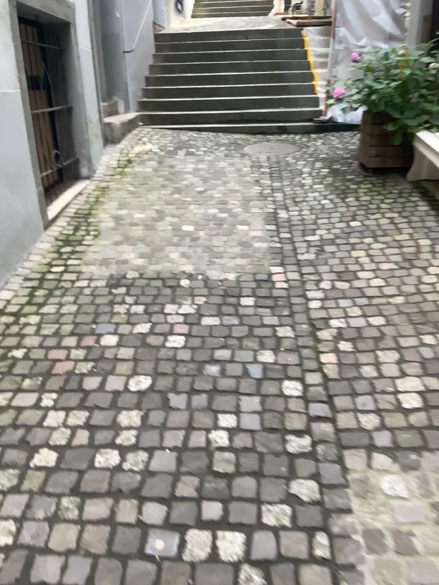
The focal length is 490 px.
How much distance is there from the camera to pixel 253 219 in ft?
12.9

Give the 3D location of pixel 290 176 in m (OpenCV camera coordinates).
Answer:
(0.70, -1.07, 4.75)

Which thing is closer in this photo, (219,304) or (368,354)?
(368,354)

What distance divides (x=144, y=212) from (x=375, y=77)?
2384 mm

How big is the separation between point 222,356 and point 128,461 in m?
0.73

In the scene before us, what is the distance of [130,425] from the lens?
1.95m

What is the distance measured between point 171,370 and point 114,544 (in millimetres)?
860

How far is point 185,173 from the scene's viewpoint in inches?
196

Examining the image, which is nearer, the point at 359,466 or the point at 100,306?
the point at 359,466

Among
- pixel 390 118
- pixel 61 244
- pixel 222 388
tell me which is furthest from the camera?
pixel 390 118

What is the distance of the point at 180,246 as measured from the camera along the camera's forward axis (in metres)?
3.47

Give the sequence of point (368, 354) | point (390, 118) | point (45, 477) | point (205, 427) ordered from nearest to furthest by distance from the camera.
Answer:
1. point (45, 477)
2. point (205, 427)
3. point (368, 354)
4. point (390, 118)

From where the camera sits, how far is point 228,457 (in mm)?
1821

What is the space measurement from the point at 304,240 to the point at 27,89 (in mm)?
2485

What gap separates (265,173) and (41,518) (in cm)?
391

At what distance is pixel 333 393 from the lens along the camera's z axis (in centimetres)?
212

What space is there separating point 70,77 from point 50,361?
3.04 meters

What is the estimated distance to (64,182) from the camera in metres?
4.48

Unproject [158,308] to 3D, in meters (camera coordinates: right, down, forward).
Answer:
(-0.34, 0.12, 2.72)

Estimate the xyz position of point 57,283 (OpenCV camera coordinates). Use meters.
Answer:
(-0.99, -0.02, 2.99)

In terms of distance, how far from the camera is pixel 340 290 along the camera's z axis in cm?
287

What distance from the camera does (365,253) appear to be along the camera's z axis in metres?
3.25
